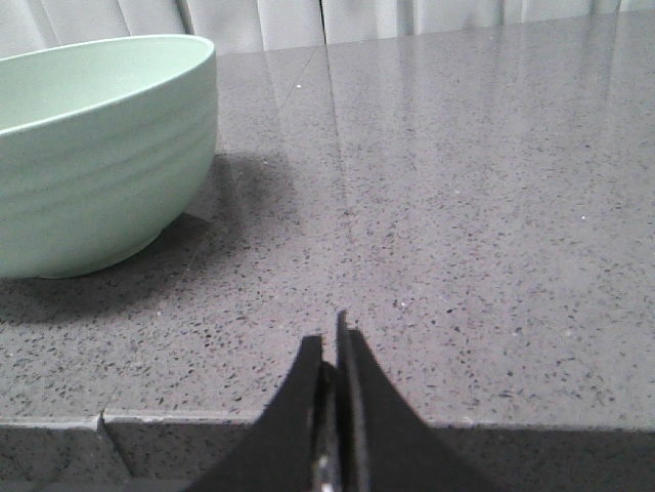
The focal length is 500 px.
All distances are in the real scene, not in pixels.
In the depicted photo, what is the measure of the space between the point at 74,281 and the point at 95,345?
0.063m

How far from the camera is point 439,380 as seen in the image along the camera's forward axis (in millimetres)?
185

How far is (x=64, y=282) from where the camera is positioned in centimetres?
27.4

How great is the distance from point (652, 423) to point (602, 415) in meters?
0.014

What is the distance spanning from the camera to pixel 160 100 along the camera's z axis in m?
0.217

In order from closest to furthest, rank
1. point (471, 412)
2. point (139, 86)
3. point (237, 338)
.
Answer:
point (471, 412)
point (237, 338)
point (139, 86)

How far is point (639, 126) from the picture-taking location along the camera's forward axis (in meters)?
0.349

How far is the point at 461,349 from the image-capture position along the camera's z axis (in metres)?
0.196

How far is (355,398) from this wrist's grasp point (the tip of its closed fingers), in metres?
0.033

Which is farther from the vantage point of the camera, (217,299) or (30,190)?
(217,299)

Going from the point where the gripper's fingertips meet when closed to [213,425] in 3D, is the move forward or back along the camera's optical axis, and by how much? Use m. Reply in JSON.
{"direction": "forward", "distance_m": 0.068}

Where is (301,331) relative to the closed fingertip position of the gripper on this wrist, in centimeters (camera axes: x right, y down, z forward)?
(-1.3, 1.0, 10.0)

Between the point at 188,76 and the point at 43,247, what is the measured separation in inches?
3.92

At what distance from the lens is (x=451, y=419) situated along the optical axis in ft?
0.559

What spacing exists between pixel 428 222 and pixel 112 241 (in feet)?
0.534

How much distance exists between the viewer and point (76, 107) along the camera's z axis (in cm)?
35.5

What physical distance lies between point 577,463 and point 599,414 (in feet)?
0.061

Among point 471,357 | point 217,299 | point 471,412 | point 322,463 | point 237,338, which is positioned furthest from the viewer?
point 217,299

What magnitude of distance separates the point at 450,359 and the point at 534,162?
0.595ft

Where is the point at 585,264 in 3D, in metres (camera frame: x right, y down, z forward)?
(0.118, 0.014, 0.230)

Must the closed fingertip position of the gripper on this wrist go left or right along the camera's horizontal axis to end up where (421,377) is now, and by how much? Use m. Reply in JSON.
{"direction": "right", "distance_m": 0.033}

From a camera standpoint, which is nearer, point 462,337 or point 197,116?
point 462,337

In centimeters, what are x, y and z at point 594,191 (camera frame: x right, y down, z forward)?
(15.1, -2.4, 28.4)

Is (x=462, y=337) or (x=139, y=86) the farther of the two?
(x=139, y=86)

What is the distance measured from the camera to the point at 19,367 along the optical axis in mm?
221

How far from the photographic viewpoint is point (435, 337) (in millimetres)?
203

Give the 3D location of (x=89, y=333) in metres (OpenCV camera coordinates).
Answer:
(-0.108, 0.046, 0.234)
